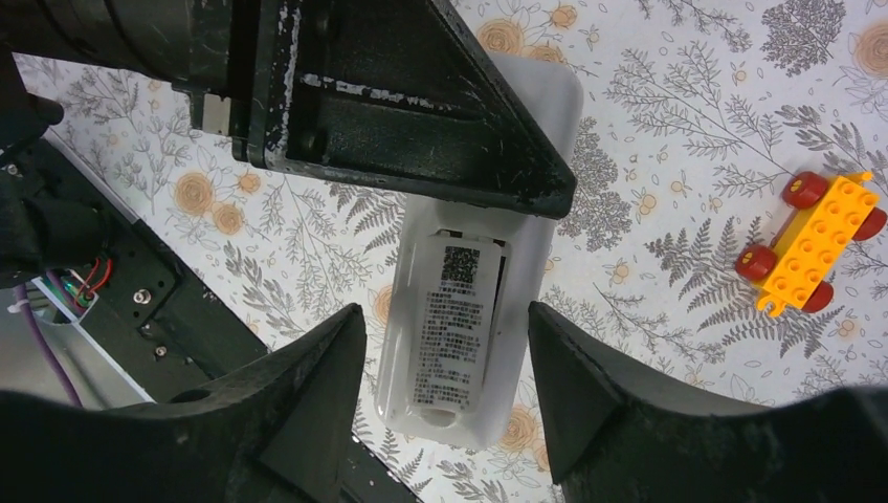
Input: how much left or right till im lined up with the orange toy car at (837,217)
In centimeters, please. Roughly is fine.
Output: Just about 28 cm to the right.
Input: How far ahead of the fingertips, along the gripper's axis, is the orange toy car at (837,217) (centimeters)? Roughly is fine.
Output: Something like 15 cm.
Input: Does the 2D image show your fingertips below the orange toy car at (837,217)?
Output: Yes.
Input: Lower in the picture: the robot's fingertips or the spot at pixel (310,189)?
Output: In the picture, the robot's fingertips appear lower than the spot at pixel (310,189).
